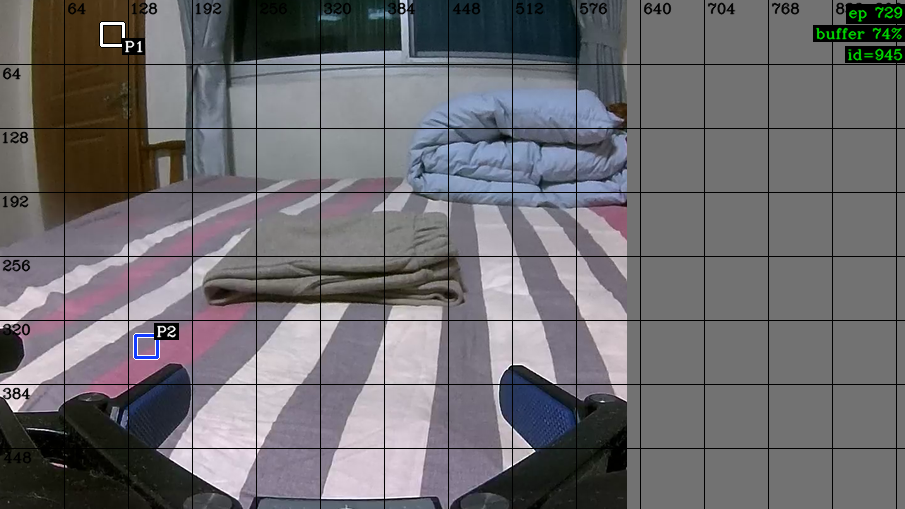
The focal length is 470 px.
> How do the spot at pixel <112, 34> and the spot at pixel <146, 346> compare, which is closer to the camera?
spot at pixel <146, 346>
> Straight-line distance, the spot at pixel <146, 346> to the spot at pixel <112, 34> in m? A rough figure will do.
2.14
